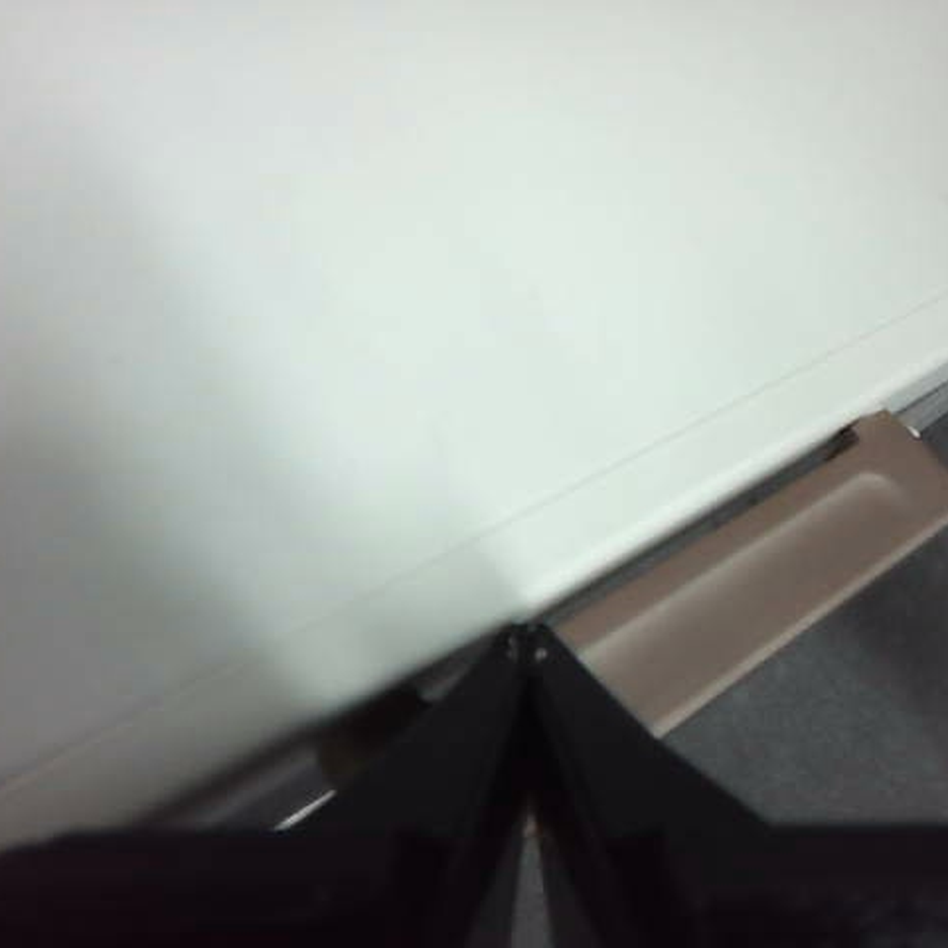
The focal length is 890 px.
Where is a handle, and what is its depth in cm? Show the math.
Position in the image: (759, 575)
Endpoints: (733, 517), (807, 627)
Size in the image = √((807 − 733)² + (627 − 517)²) = 133 px
True size ≈ 2.3 cm
Distance from the camera = focal length × true size / size in the image = 890 × 2.3 / 133 = 15.4 cm
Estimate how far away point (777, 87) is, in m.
0.21
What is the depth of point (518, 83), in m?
0.19
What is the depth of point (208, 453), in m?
0.13
